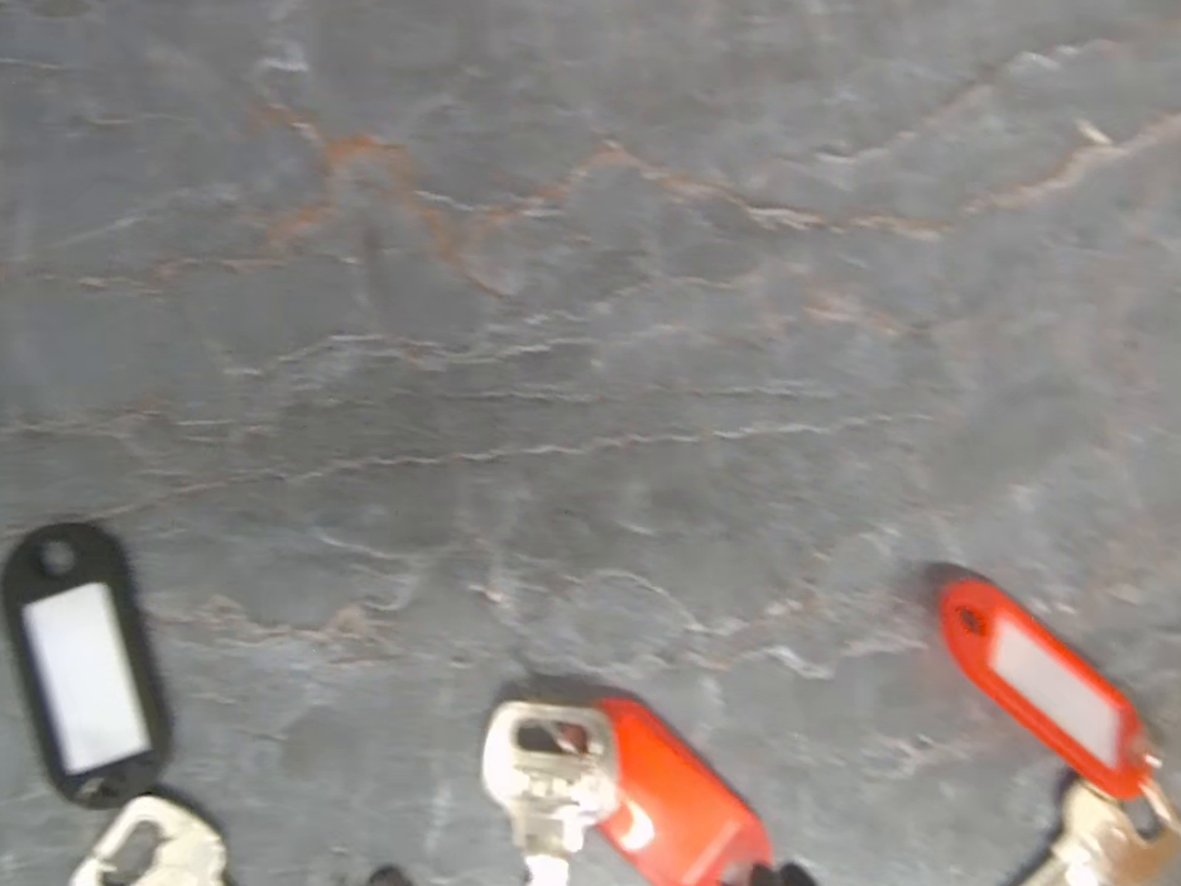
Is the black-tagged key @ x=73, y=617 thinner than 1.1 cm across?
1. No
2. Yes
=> 1.
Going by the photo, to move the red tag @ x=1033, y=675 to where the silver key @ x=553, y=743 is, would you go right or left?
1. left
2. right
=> 1.
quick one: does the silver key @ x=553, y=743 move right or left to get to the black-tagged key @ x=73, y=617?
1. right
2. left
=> 2.
